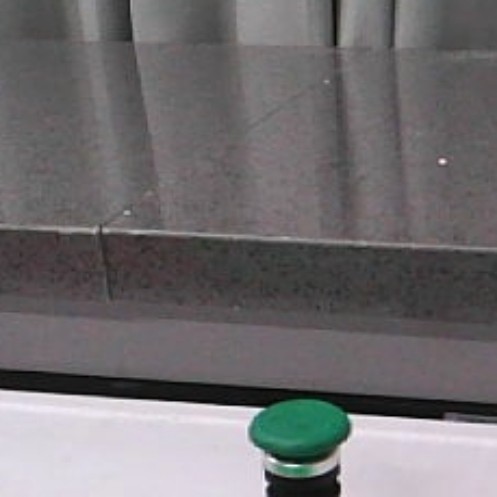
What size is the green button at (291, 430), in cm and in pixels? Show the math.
Physical size ≈ 3.7 cm
Edges: (250, 430), (350, 430)
Apparent size = 350 - 250 = 100 px
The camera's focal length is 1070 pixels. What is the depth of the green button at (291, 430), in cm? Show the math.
Distance from the camera = focal length × physical size / apparent size = 1070 × 3.7 / 100 = 39.6 cm
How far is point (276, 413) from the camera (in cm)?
40.6
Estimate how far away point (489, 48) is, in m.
1.02
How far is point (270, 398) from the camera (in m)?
0.59
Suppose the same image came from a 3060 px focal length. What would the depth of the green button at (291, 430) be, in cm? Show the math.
Distance from the camera = focal length × physical size / apparent size = 3060 × 3.7 / 100 = 113.2 cm
